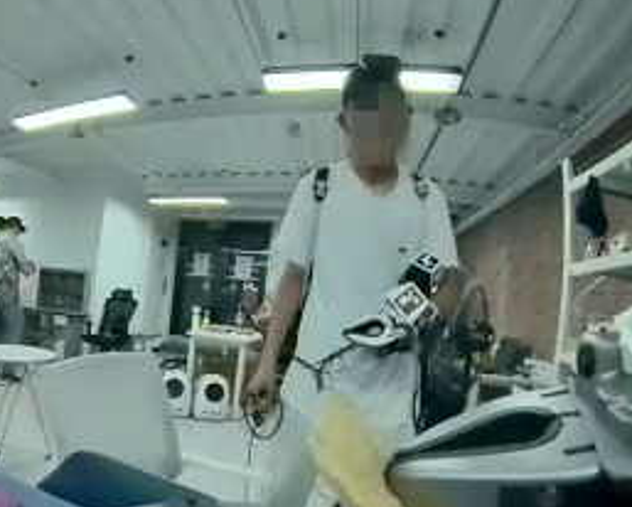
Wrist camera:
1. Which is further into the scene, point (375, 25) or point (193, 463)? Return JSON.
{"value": "point (375, 25)"}
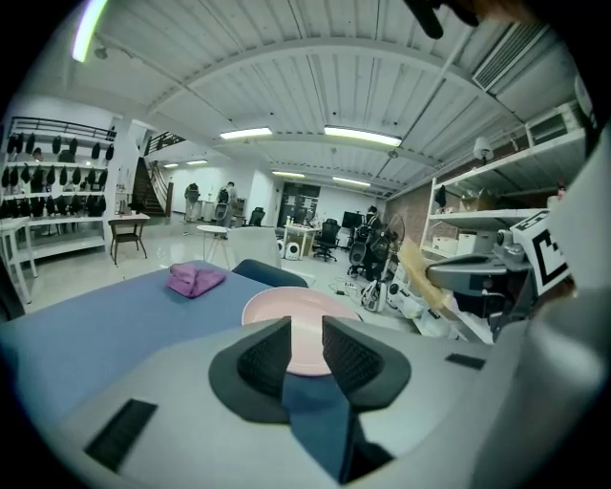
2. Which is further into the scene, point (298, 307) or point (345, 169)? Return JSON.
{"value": "point (345, 169)"}
